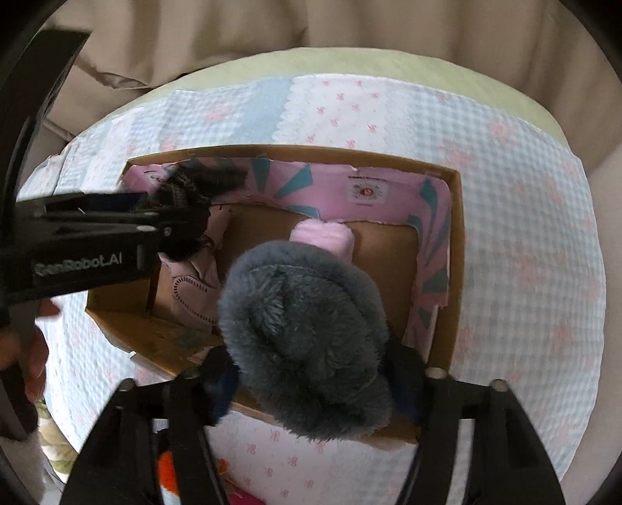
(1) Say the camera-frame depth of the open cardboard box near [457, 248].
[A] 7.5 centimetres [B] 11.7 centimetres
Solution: [B] 11.7 centimetres
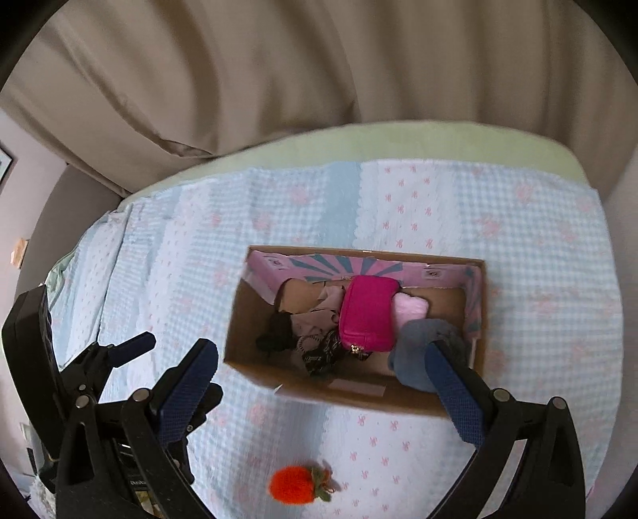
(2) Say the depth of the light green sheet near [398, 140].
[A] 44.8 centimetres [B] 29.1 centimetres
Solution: [A] 44.8 centimetres
